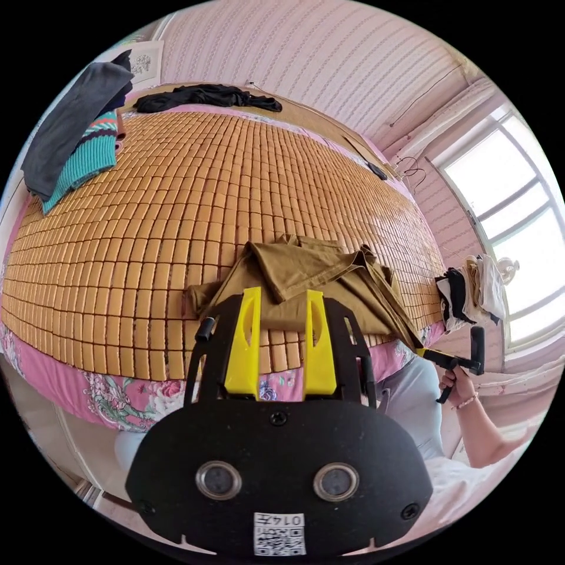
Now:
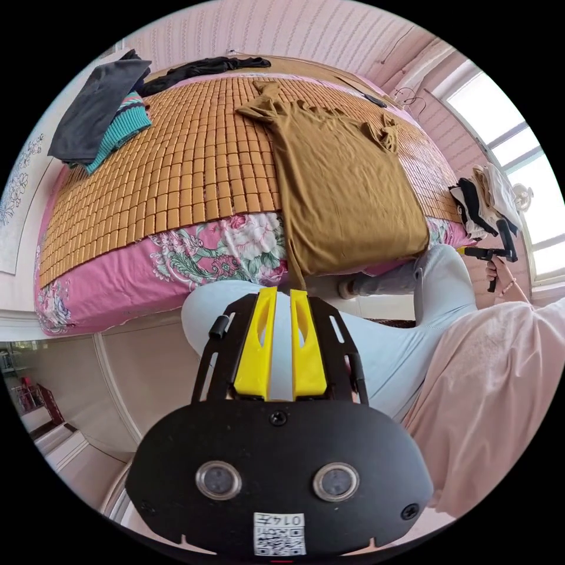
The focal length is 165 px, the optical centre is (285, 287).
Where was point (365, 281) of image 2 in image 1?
hidden
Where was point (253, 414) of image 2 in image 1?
on the gripper
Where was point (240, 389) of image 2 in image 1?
on the gripper
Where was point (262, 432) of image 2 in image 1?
on the gripper
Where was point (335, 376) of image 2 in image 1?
on the gripper
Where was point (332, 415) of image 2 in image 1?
on the gripper
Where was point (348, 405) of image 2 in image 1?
on the gripper
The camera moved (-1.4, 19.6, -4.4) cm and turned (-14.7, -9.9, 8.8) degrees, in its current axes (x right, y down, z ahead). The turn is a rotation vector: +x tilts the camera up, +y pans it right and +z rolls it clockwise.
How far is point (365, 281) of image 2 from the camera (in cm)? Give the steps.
Match in image 1: hidden, so can't triangulate
Depth ≈ 67.7 cm
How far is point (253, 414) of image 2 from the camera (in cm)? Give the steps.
Match in image 1: it moves with the camera, so can't triangulate
Depth ≈ 4.6 cm
